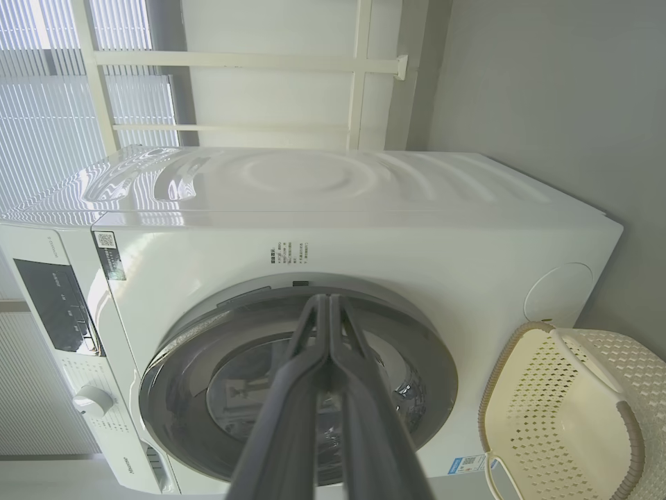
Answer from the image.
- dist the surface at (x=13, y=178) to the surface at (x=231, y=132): 76.1 cm
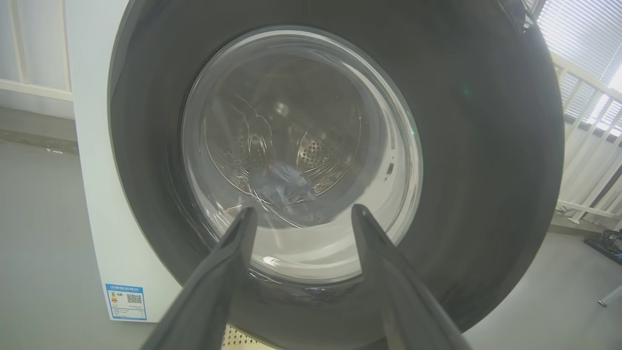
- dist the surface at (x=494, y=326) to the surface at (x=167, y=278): 93.1 cm
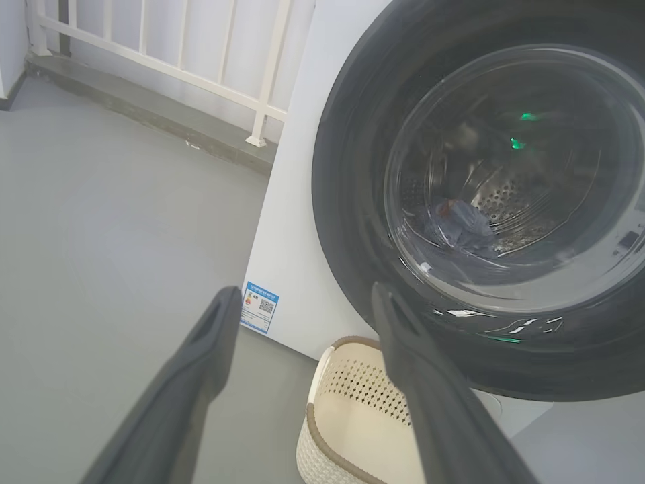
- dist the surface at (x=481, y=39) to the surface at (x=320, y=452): 50.0 cm
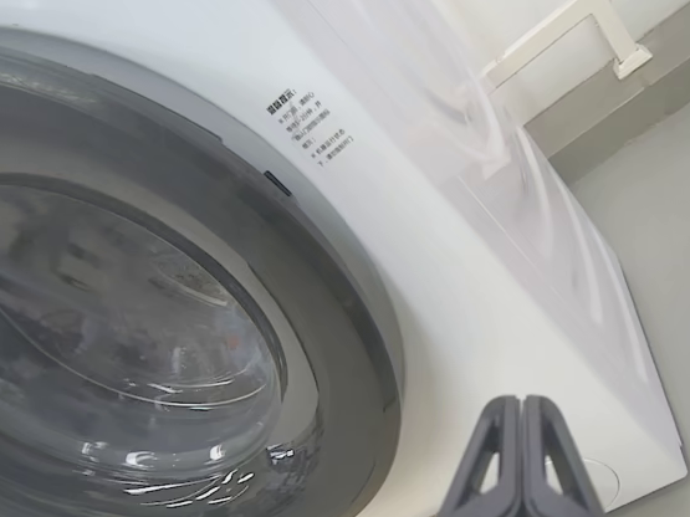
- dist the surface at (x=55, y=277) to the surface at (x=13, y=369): 13.2 cm
